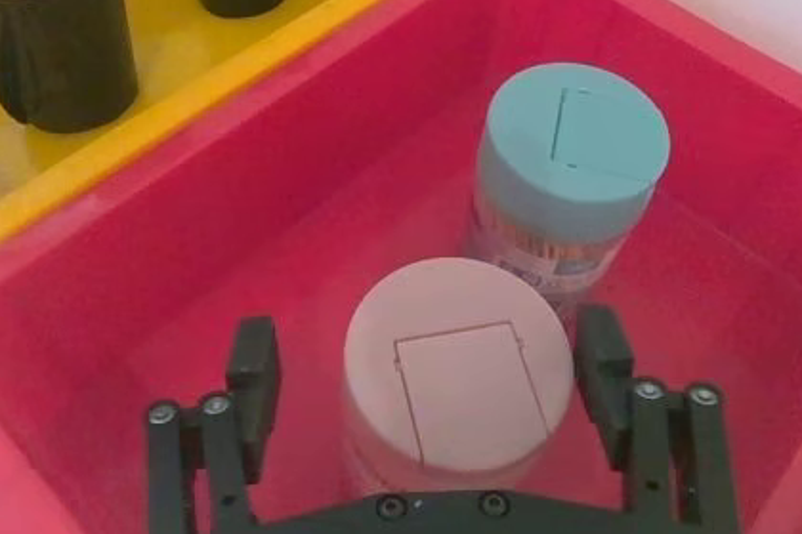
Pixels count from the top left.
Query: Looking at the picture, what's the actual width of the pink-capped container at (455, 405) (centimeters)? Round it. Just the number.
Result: 5
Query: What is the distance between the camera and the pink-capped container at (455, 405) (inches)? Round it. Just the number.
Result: 6
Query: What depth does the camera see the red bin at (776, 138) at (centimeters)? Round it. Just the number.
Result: 24
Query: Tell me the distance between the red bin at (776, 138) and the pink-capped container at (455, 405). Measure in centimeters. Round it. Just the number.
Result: 15
